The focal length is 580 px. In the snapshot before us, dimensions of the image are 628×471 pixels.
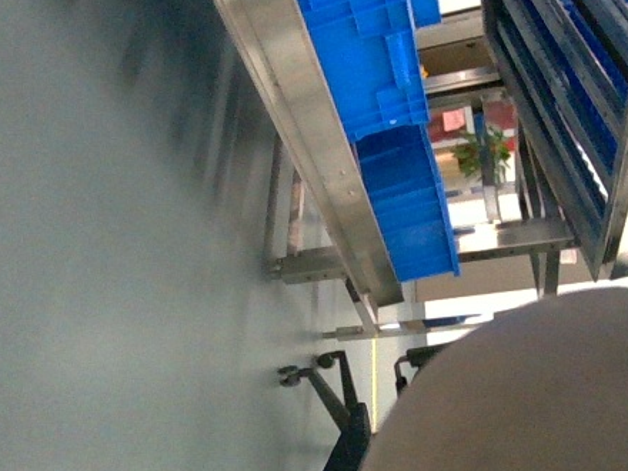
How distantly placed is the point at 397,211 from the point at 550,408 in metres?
1.079

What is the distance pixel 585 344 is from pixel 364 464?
4.6 centimetres

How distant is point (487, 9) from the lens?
5.581ft

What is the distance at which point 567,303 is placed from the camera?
0.341ft

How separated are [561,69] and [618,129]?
393 mm

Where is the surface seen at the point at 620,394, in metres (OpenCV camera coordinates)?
(0.047, 0.024, 0.084)

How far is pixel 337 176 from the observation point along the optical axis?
1.036 metres

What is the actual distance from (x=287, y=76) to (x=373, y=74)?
146mm

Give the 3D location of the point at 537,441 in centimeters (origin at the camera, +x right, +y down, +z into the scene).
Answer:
(3.4, 3.2, 8.4)

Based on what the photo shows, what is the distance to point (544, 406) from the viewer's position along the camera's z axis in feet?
0.285

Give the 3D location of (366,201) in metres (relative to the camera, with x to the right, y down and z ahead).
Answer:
(0.097, -0.061, 1.070)

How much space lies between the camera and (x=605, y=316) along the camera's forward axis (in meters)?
0.097

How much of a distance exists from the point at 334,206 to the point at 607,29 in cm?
58.9

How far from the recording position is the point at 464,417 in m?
0.093

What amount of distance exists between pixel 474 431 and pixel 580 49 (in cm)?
128.8

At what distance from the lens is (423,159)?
1131 mm

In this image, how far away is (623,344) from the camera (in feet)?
0.298

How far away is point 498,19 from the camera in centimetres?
163.5
